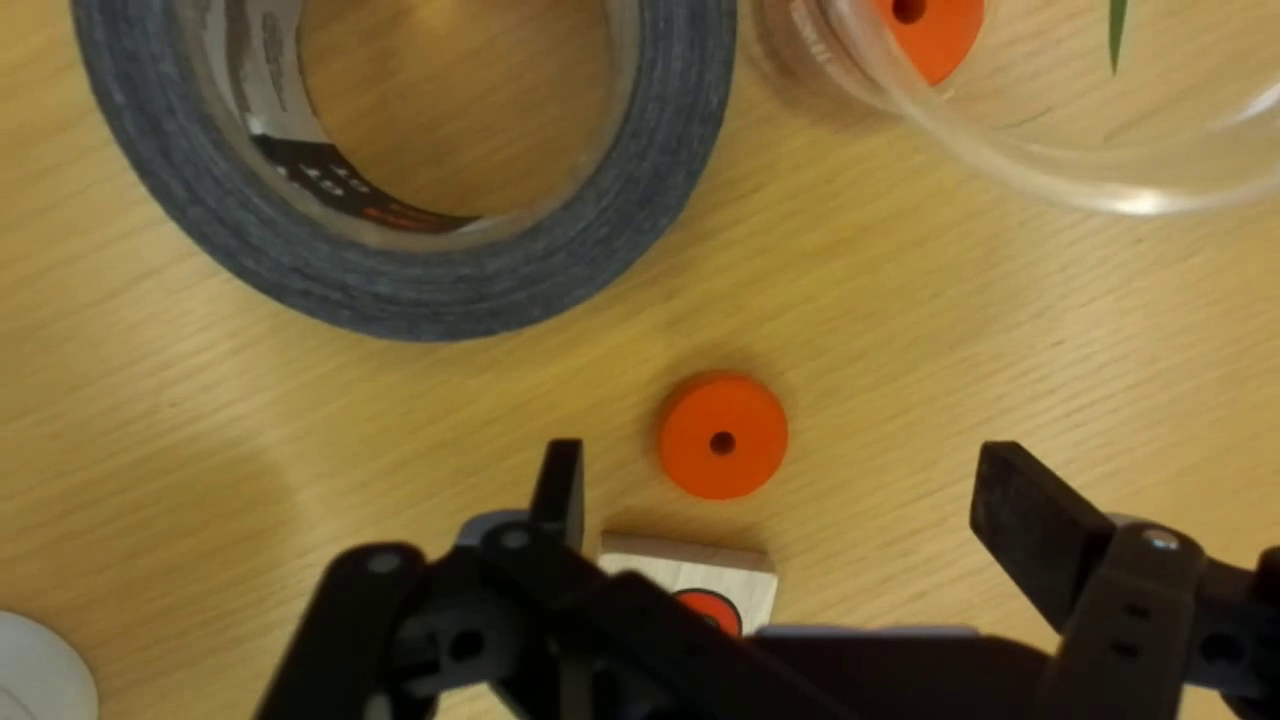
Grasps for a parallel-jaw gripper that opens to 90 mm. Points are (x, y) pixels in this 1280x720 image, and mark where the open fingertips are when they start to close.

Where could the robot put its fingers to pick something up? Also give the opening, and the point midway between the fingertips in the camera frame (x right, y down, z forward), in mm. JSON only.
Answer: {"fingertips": [[625, 473], [814, 388]], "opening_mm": 59, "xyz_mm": [22, 19, 211]}

